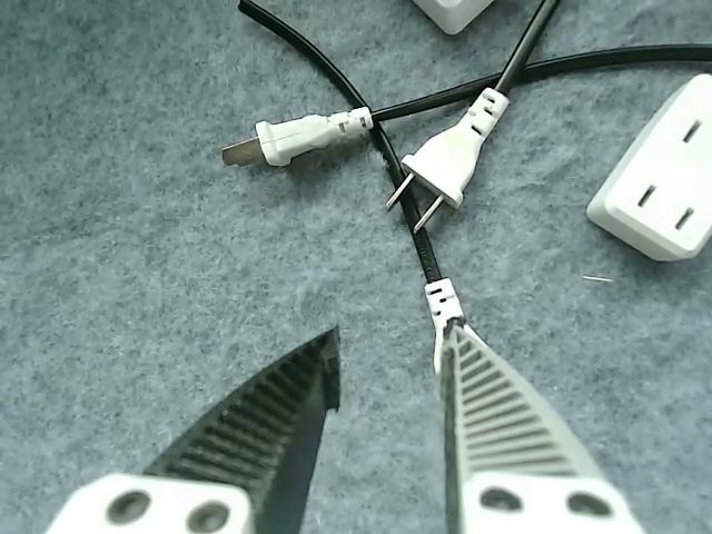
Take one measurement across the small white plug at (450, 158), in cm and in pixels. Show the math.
Real size ≈ 1.9 cm
Edges: (422, 145), (474, 170)
Size in the image = √((474 − 422)² + (170 − 145)²) = 58 px
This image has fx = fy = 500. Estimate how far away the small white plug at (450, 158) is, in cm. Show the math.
Distance from the camera = focal length × real size / size in the image = 500 × 1.9 / 58 = 16.4 cm
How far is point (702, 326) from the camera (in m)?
0.157
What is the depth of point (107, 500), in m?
0.074
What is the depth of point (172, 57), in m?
0.203
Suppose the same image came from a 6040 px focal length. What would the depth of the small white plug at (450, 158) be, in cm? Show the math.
Distance from the camera = focal length × real size / size in the image = 6040 × 1.9 / 58 = 197.9 cm
